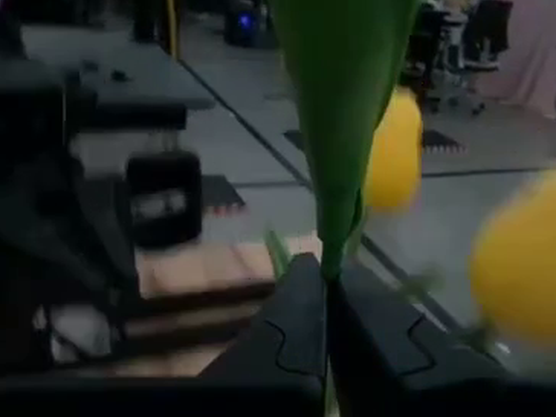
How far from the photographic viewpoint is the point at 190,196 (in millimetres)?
305

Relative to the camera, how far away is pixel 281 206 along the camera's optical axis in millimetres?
2631

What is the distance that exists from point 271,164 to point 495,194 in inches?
56.03

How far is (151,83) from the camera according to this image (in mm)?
822

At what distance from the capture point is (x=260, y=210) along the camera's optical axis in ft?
8.425

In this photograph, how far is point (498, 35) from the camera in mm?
4640

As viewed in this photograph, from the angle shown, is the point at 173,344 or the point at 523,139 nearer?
the point at 173,344

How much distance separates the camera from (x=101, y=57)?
93.6 centimetres

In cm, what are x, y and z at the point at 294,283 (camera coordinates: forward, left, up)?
(8.8, -0.3, -1.3)

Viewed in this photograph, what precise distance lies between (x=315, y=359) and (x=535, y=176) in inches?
151.60

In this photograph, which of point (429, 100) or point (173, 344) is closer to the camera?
point (173, 344)

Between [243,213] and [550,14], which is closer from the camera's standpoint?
[243,213]

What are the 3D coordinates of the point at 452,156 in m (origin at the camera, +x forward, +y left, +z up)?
(3.626, -1.283, 0.383)

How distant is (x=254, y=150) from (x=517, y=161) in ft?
6.572

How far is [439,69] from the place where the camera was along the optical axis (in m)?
4.822

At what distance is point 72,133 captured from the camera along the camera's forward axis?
276 mm

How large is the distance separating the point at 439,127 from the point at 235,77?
2056 mm
